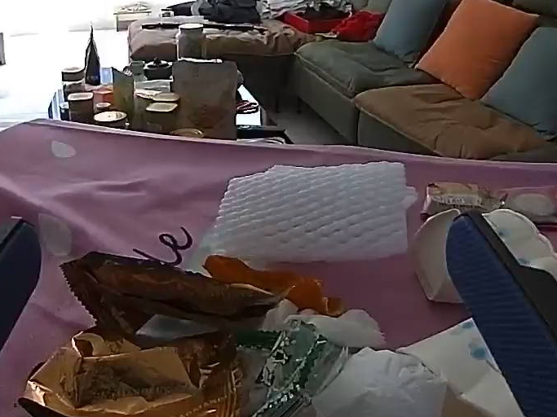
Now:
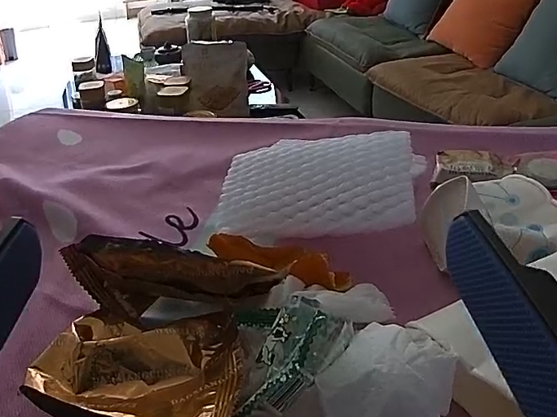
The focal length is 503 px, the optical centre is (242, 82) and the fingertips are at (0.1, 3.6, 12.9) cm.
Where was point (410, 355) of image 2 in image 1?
[402, 380]
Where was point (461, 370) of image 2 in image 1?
[450, 396]
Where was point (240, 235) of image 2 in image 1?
[235, 258]
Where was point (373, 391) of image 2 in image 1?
[367, 413]
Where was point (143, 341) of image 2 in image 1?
[143, 359]
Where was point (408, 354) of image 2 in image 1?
[400, 379]
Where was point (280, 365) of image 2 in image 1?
[280, 386]
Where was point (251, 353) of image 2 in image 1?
[250, 374]
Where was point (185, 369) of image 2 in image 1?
[184, 387]
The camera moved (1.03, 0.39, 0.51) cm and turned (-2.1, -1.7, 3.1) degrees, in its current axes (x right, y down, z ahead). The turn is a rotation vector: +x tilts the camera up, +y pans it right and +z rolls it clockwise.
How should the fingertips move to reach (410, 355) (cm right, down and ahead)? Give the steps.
Match in image 1: (402, 380)
Lens distortion: too large to triangulate
Depth ≈ 14.7 cm
Right of the camera ≈ 5.8 cm
Down from the camera ≈ 9.4 cm
From the fingertips = (right, down, depth) − fingertips = (5.8, 9.4, 14.7) − (0.1, 3.6, 12.9) = (5.7, 5.8, 1.8) cm
Would closing now pinch that exact spot? no
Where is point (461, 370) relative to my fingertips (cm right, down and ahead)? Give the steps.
Match in image 1: (450, 396)
Lens distortion: too large to triangulate
Depth ≈ 15.4 cm
Right of the camera ≈ 8.3 cm
Down from the camera ≈ 10.9 cm
From the fingertips = (right, down, depth) − fingertips = (8.3, 10.9, 15.4) − (0.1, 3.6, 12.9) = (8.2, 7.3, 2.5) cm
Would closing now pinch that exact spot? no
